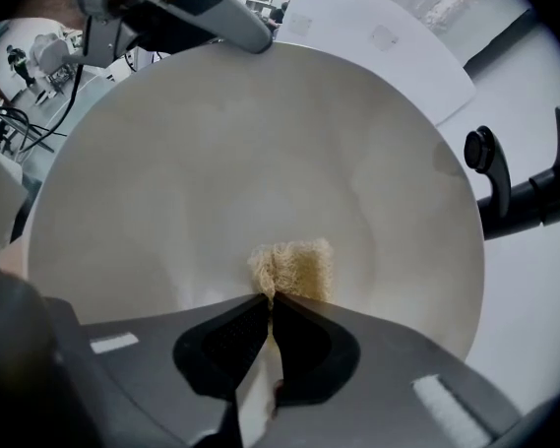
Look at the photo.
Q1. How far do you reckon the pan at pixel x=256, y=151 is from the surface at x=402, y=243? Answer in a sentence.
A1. A straight line from the pan at pixel x=256, y=151 to the surface at x=402, y=243 would be 16.1cm long.

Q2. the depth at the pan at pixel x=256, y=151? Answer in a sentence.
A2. In camera coordinates, the pan at pixel x=256, y=151 has a depth of 11.3cm.

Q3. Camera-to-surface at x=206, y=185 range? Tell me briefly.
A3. The depth of the surface at x=206, y=185 is 10.4cm.

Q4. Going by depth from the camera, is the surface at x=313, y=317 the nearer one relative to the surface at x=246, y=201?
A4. Yes.

